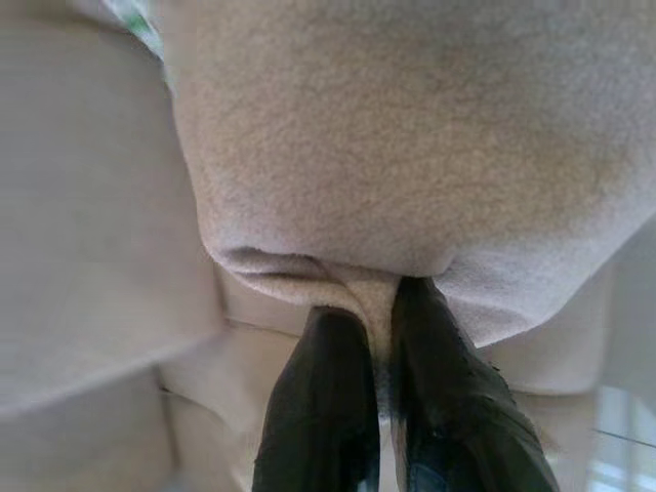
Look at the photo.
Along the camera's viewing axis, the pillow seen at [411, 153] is 62 mm out.
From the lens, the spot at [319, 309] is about 72 mm away.
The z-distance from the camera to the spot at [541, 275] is 75 mm.
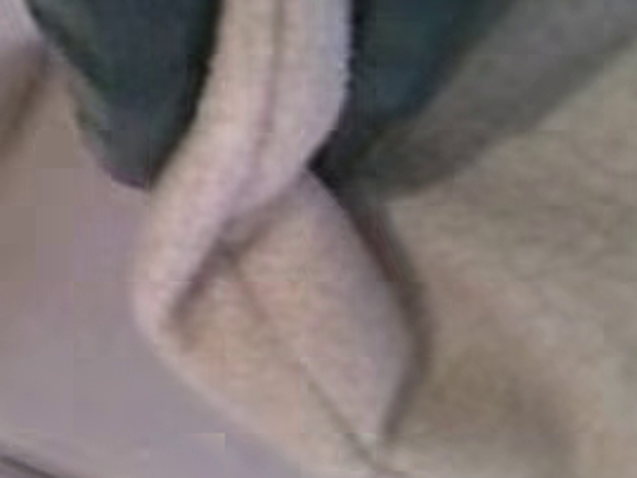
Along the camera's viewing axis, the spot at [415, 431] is 94 mm out.
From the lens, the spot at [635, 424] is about 92 mm away.
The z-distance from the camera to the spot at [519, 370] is 95 mm.
